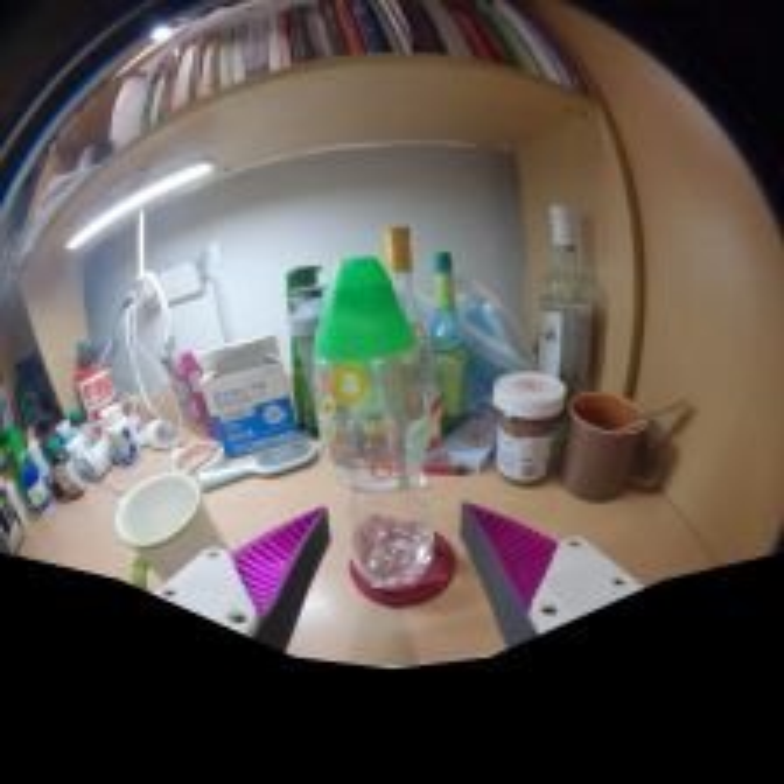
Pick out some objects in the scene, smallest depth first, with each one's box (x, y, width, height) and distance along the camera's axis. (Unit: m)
1. plastic bottle with green cap: [315, 259, 119, 329], 0.147 m
2. white mug: [116, 472, 112, 116], 0.216 m
3. red round coaster: [350, 532, 105, 74], 0.216 m
4. brown mug: [560, 392, 108, 108], 0.248 m
5. jar with white lid: [494, 371, 73, 112], 0.276 m
6. clear glass liquor bottle: [539, 206, 59, 193], 0.315 m
7. plastic bottle with green cap: [430, 252, 39, 182], 0.381 m
8. plastic bottle with green cap: [287, 266, 35, 168], 0.382 m
9. blue and white box: [200, 336, 98, 122], 0.389 m

